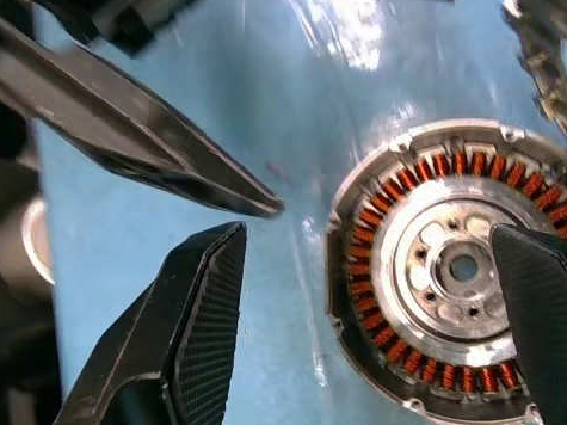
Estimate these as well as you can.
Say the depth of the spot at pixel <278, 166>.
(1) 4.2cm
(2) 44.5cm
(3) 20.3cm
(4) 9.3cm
(3) 20.3cm
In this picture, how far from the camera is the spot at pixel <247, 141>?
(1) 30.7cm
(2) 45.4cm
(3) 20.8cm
(3) 20.8cm
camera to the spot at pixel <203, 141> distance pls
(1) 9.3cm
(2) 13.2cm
(1) 9.3cm
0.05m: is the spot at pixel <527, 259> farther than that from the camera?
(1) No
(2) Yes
(2) Yes
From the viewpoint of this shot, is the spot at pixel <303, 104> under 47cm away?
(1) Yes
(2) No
(1) Yes
